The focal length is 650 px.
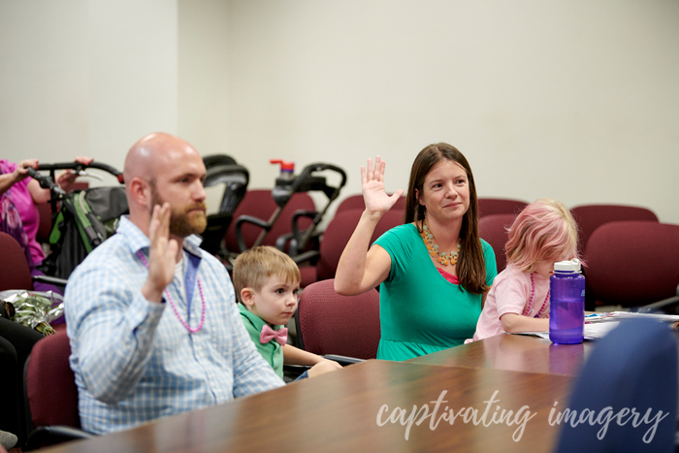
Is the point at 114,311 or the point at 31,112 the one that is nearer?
the point at 114,311

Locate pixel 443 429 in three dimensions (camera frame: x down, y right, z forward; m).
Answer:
(0.34, 0.17, 1.09)

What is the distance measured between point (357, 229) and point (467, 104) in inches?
129

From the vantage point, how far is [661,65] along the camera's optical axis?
4.27 meters

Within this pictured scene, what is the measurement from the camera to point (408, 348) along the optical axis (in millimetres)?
2145

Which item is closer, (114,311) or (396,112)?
(114,311)

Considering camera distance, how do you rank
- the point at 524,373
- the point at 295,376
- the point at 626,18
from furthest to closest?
the point at 626,18 > the point at 295,376 > the point at 524,373

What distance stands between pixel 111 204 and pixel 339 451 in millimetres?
2725

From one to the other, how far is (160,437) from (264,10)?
546 cm

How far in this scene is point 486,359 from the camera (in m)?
1.58

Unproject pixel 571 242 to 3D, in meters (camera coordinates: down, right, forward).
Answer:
(0.05, 0.71, 2.01)

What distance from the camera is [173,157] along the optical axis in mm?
1454

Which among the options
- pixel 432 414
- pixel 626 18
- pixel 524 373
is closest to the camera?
pixel 432 414

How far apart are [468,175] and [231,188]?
251 centimetres

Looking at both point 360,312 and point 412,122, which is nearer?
point 360,312

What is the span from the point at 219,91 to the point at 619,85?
348cm

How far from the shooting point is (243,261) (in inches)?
81.2

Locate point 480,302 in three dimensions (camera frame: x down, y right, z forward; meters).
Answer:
(0.26, 0.48, 2.22)

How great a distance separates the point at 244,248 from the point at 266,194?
92cm

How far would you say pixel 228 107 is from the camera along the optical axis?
20.5 feet

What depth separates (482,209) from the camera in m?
4.48

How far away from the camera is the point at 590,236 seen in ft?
13.2

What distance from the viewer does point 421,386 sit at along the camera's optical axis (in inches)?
52.0
